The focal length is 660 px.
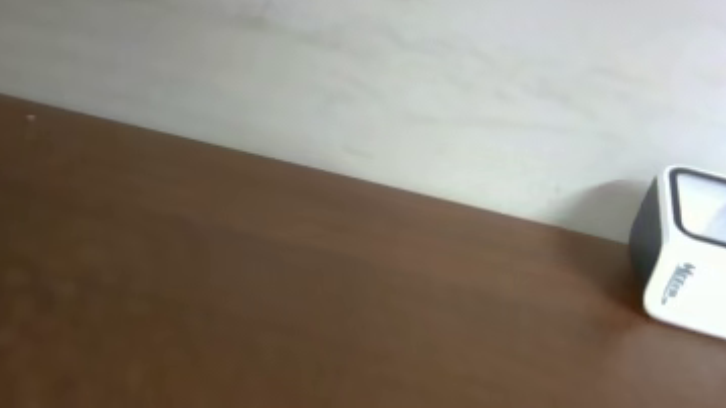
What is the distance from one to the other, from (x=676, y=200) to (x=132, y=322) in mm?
420

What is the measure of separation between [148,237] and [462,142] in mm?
300

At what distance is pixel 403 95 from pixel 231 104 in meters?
0.16

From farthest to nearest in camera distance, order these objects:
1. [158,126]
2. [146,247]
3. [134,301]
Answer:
1. [158,126]
2. [146,247]
3. [134,301]

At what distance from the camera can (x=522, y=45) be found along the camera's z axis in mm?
577

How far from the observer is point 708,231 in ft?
1.69

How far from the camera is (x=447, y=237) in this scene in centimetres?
56.1

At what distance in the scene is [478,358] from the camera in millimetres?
421

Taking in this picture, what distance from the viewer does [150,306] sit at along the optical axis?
1.279 feet

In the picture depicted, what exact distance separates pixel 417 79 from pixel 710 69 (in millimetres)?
239

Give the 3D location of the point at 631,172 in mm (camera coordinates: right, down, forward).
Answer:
(239, -27, 612)

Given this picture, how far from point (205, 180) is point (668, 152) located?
0.41 m

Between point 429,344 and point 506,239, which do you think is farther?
point 506,239

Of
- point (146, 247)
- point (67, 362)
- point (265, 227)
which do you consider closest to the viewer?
point (67, 362)

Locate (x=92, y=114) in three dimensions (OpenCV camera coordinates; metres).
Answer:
(-0.270, -0.089, 0.640)

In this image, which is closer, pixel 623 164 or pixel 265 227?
pixel 265 227

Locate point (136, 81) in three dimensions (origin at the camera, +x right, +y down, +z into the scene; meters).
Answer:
(-0.218, -0.117, 0.623)

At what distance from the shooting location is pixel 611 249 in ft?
2.01

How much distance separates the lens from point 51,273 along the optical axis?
395mm

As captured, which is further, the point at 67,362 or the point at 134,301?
the point at 134,301

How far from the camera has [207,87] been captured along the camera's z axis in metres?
0.62

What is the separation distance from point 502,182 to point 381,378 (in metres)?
0.30

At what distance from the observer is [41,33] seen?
0.61 metres
